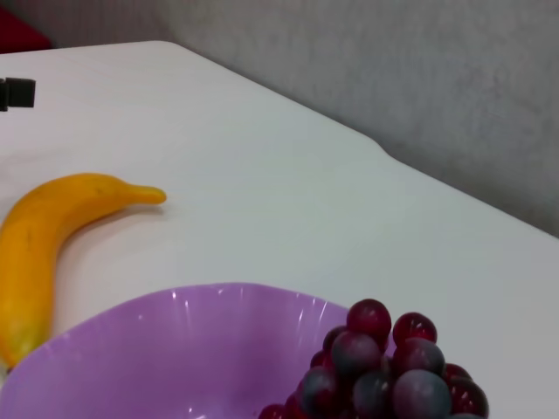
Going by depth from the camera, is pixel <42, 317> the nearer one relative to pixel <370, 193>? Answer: Yes
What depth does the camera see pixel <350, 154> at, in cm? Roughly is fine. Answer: About 59 centimeters
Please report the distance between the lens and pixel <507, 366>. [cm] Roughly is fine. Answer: About 35 centimeters
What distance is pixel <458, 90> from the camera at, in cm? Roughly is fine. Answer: About 55 centimeters
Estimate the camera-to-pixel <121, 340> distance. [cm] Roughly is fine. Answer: About 25 centimeters
